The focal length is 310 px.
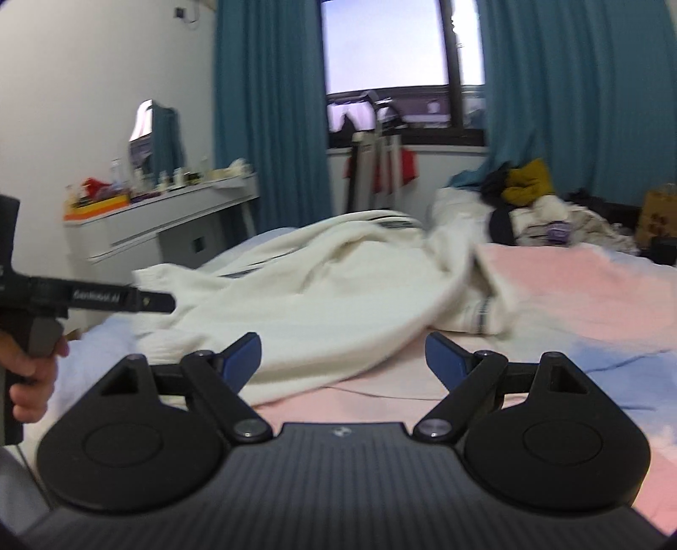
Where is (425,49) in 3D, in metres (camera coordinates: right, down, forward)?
(0.515, -1.377, 1.615)

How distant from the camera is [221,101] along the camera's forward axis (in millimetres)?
1982

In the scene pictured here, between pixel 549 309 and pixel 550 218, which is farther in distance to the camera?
pixel 550 218

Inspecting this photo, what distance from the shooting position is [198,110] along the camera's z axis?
1.91 metres

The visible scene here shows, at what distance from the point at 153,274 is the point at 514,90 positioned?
1.76m

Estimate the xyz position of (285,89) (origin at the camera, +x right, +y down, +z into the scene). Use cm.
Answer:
(-38.8, -114.5, 179.4)

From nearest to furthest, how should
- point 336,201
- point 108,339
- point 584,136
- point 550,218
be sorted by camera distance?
point 108,339, point 550,218, point 584,136, point 336,201

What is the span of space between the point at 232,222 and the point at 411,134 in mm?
1432

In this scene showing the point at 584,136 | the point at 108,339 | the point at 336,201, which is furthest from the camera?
the point at 336,201

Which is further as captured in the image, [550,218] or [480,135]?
[480,135]

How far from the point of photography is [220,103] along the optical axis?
6.550 ft

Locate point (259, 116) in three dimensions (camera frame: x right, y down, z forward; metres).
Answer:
(-0.586, -1.015, 1.925)

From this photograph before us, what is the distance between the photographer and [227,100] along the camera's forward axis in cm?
197.0

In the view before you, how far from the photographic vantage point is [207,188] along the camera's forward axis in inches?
63.25

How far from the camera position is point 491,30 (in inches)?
46.91

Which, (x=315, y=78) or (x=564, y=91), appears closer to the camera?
(x=564, y=91)

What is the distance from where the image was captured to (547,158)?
1.42 metres

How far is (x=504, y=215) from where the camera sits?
3.871 feet

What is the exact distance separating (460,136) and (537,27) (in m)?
0.88

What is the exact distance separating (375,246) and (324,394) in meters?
0.29

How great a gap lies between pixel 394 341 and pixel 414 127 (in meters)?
1.81

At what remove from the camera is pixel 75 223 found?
942mm

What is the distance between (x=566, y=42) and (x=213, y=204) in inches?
88.89
